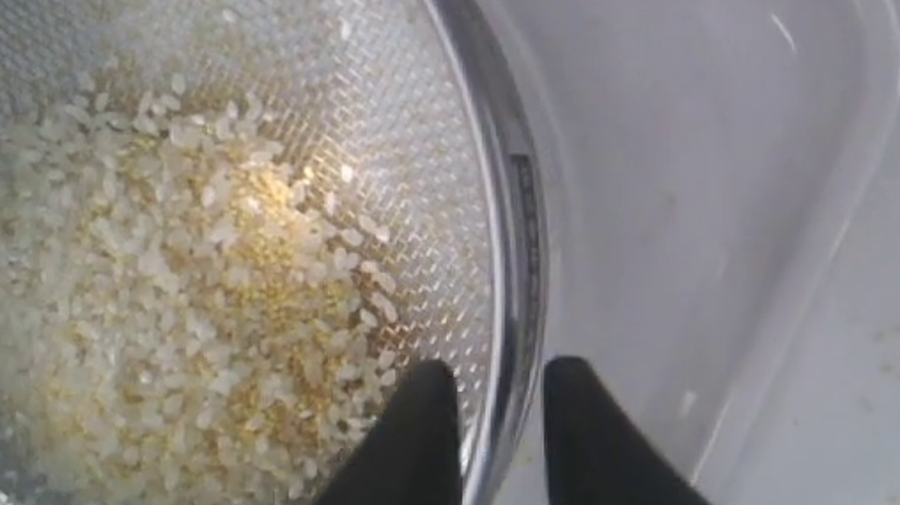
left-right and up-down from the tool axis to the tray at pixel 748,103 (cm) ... right: 5.1 / up: 3.6
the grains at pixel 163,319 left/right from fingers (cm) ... left: 6.7
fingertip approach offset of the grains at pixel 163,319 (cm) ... 7.1
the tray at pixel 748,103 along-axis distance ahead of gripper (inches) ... 2.2
